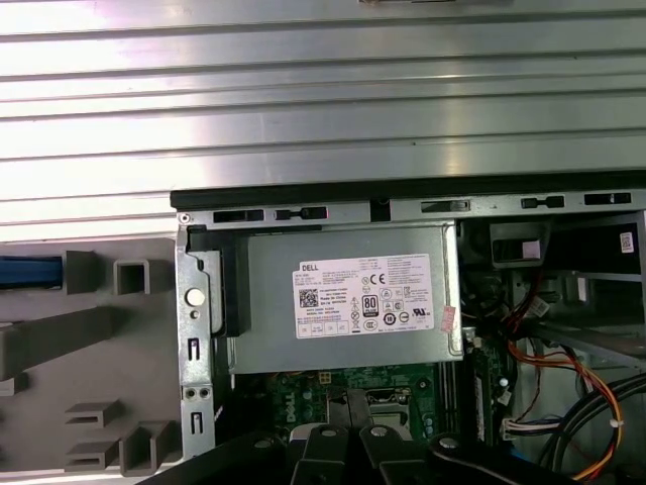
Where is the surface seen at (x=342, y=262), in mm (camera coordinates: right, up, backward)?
(11, -8, -223)

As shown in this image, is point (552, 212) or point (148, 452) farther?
point (148, 452)

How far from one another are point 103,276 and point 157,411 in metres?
0.136

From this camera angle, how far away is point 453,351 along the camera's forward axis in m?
0.223

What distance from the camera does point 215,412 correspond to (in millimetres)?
209

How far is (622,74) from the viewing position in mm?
395

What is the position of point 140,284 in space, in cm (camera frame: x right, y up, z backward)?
(-16.5, -3.3, -35.9)

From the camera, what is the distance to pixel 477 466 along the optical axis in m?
0.090

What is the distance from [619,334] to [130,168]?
426mm

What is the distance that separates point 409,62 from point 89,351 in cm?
41.2

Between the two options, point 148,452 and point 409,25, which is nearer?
point 148,452

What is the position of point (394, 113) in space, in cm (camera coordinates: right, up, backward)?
(6.9, 13.0, -38.9)

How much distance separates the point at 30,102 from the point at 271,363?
362 mm

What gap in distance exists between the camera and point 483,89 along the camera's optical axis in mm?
392

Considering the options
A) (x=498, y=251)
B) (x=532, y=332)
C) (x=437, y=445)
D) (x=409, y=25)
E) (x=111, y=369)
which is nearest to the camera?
(x=437, y=445)

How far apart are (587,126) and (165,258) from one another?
0.432m

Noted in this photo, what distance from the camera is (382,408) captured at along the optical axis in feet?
1.162

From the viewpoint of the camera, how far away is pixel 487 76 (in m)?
0.392

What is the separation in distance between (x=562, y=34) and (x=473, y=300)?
28.3 cm

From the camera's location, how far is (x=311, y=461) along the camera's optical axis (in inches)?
3.68

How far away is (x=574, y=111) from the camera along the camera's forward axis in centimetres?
39.3

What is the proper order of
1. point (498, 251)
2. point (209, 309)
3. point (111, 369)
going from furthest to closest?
point (111, 369) → point (498, 251) → point (209, 309)

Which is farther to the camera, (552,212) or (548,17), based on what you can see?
(548,17)
